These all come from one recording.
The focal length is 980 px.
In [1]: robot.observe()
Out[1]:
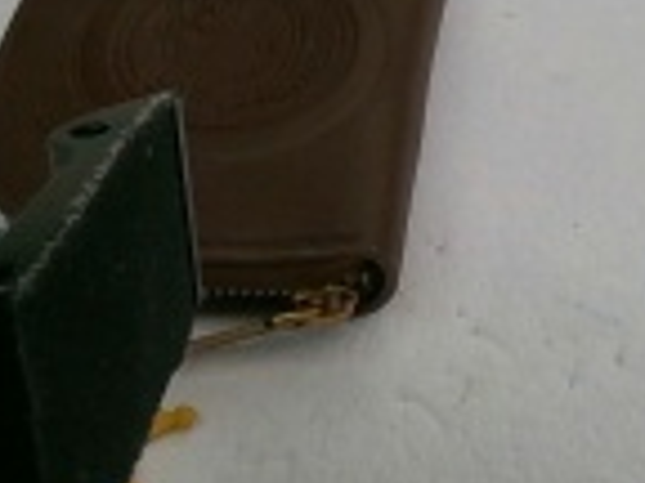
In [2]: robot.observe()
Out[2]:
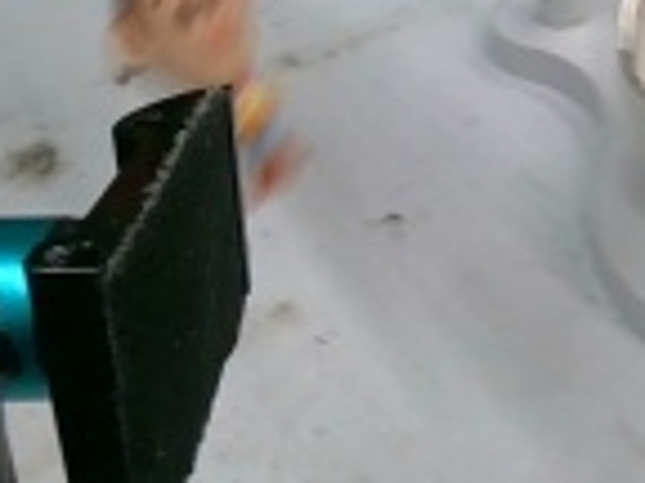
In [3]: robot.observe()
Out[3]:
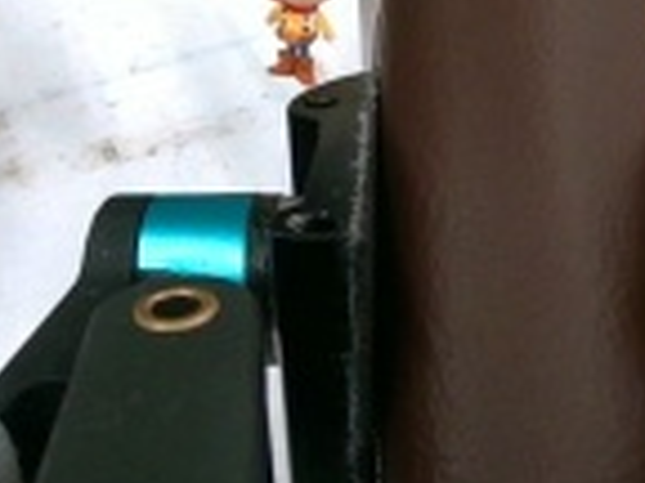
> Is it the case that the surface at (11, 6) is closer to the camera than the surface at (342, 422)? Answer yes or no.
No.
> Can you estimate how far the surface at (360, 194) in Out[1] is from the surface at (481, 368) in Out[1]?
4.0 cm.
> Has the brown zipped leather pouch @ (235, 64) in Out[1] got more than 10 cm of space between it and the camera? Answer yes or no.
Yes.
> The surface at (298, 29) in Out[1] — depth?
19.6 cm.
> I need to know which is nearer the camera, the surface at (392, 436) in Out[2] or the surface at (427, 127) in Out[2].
The surface at (392, 436) in Out[2].
